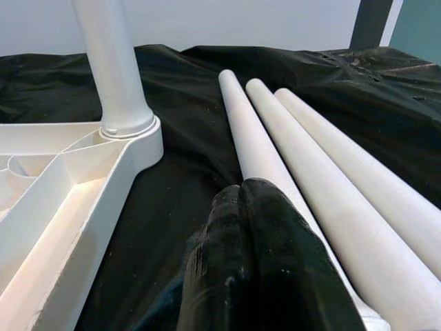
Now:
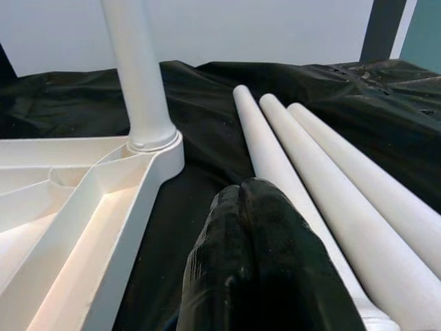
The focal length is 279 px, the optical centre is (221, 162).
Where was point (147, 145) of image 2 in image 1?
[121, 131]
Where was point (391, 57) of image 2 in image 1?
[381, 45]
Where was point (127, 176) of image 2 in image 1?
[100, 166]
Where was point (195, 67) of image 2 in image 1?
[180, 51]
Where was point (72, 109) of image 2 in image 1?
[45, 94]
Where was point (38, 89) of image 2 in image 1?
[9, 72]
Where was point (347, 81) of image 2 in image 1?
[337, 66]
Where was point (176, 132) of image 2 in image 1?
[153, 117]
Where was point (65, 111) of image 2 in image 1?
[38, 96]
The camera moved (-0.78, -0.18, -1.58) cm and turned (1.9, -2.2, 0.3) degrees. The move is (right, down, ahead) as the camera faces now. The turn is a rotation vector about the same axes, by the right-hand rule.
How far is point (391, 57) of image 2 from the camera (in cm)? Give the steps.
Match in image 1: (381, 45)
Lens distortion: small
Without the rotation = (381, 45) rotated by (-1.9, 2.2, -0.3) degrees = (393, 52)
Shift in y = 52 - 57 = -5 px, too small to triangulate
Estimated depth ≈ 59.9 cm
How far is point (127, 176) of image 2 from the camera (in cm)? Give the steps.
Match in image 1: (100, 166)
Lens distortion: small
Without the rotation = (100, 166) rotated by (-1.9, 2.2, -0.3) degrees = (112, 176)
Shift in x = 112 - 127 = -15 px
Pixels from centre = 112 - 221 = -109 px
Depth = (focal length × move right - pixels from centre × move ahead) / shift = (279 × (-0.78) - (-109) × (-1.58)) / (-15) = (-217.62 - 172.22) / (-15) = -389.84 / (-15) = 26.0 cm
